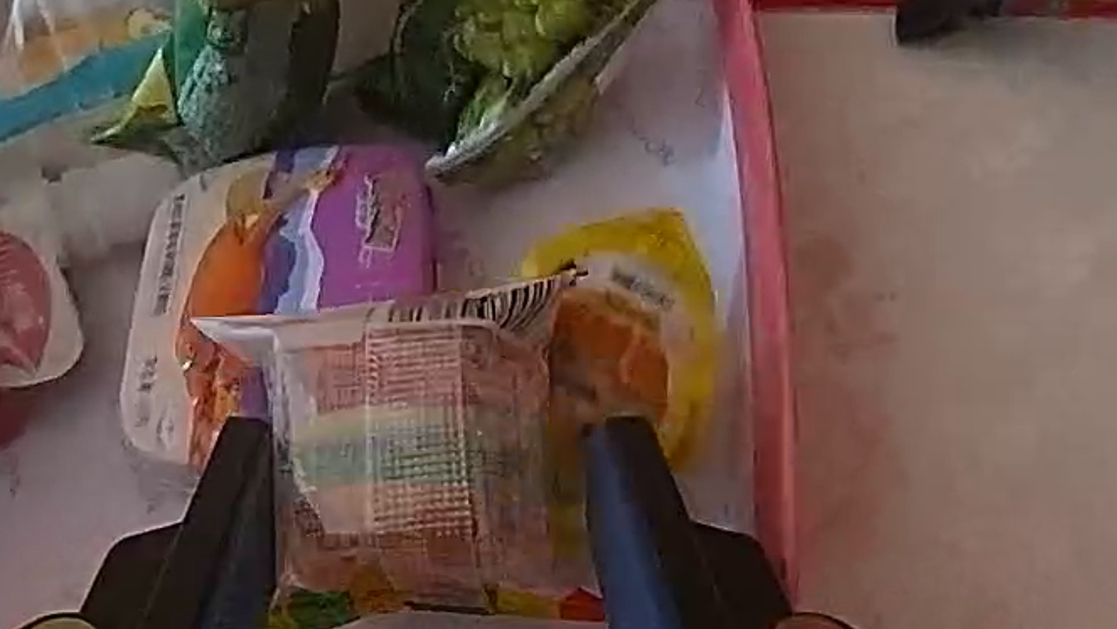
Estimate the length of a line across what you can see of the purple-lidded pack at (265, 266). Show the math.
Real size ~ 5.8 cm
Edges: (125, 373), (418, 151)
Size in pixels = sqrt((418 - 125)**2 + (373 - 151)**2) = 368 px
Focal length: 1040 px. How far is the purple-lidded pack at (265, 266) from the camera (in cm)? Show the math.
Distance from the camera = focal length * real size / size in pixels = 1040 * 5.8 / 368 = 16.4 cm
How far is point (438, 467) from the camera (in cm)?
10.8
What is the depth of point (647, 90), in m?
0.19
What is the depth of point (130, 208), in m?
0.18
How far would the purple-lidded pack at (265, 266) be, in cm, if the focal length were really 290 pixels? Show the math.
Distance from the camera = focal length * real size / size in pixels = 290 * 5.8 / 368 = 4.6 cm
